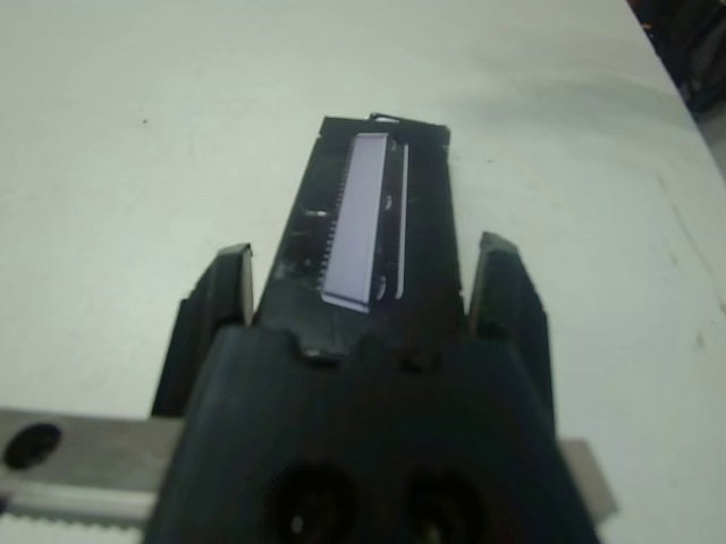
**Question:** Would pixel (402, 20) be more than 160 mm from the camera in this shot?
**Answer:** yep

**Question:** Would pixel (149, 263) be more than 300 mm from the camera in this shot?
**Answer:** nope

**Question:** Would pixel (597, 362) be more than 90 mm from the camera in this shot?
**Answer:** yep

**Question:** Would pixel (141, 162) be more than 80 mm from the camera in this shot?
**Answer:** yep

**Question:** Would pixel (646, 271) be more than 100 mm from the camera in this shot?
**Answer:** yep

